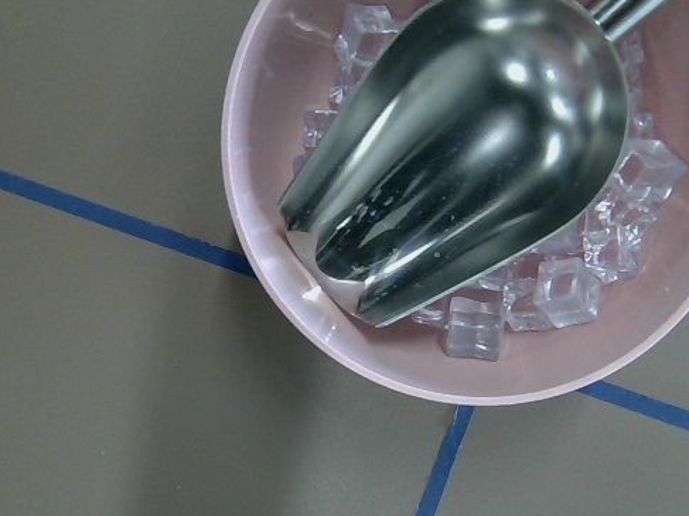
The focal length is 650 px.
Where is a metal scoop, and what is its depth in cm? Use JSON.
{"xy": [480, 136], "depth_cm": 25.6}
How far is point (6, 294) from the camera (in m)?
0.361
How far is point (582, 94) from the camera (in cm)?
24.5
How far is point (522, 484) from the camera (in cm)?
35.4
